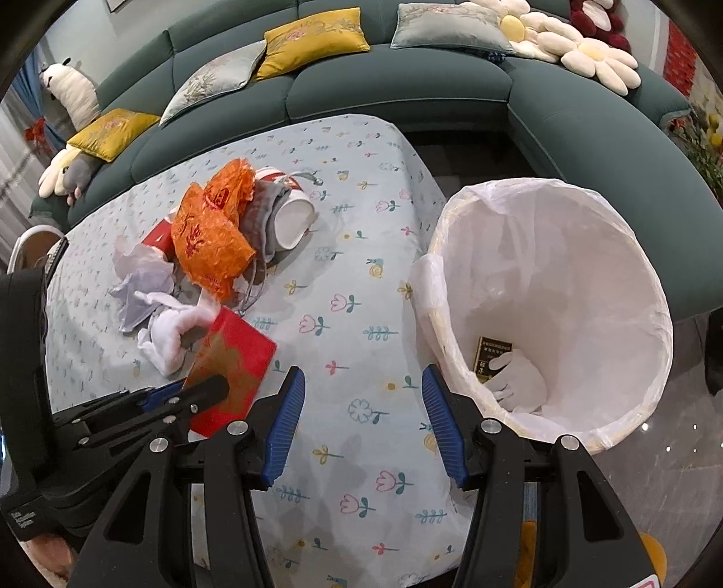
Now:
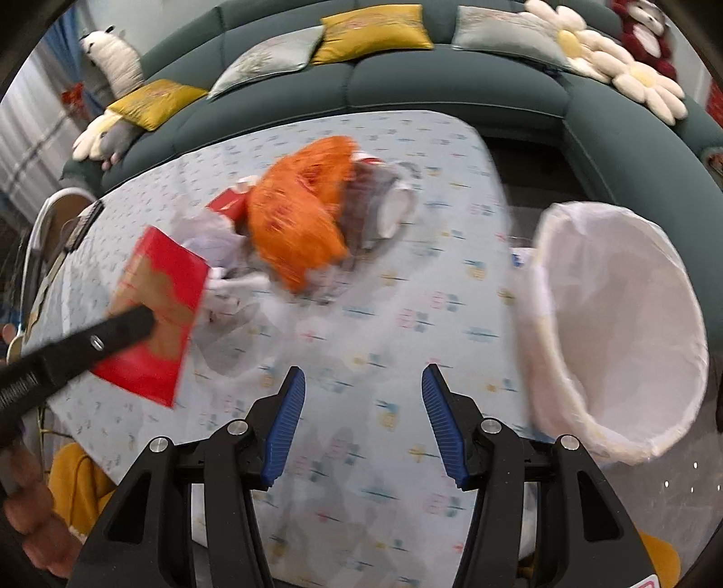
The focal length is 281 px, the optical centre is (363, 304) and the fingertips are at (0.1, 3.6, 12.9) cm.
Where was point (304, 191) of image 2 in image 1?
[214, 214]
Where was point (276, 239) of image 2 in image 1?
[195, 262]
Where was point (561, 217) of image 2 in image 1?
[468, 199]
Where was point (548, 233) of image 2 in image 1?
[449, 219]
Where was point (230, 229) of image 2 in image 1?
[162, 259]
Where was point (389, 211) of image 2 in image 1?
[284, 224]
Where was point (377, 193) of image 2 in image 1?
[269, 209]
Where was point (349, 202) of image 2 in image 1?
[250, 221]
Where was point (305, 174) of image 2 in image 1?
[218, 198]
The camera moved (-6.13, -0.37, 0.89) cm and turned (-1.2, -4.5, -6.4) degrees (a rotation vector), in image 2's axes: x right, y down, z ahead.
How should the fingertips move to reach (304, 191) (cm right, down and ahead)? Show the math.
Match in image 1: (214, 214)
Lens distortion: too large to triangulate
Depth by eye ≈ 20.5 cm
Right of the camera ≈ -4.6 cm
Down from the camera ≈ -8.9 cm
From the fingertips = (right, down, depth) − fingertips = (-4.6, -8.9, 20.5) − (0.1, 3.6, 12.9) = (-4.7, -12.5, 7.6) cm
Is that point where the fingertips would close? no
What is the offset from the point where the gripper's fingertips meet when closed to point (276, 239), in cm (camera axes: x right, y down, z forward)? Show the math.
Match in image 1: (195, 262)
Lens distortion: too large to triangulate
Depth by eye ≈ 21.8 cm
Right of the camera ≈ -7.1 cm
Down from the camera ≈ -5.3 cm
From the fingertips = (right, down, depth) − fingertips = (-7.1, -5.3, 21.8) − (0.1, 3.6, 12.9) = (-7.2, -8.9, 8.9) cm
Is that point where the fingertips would close? no
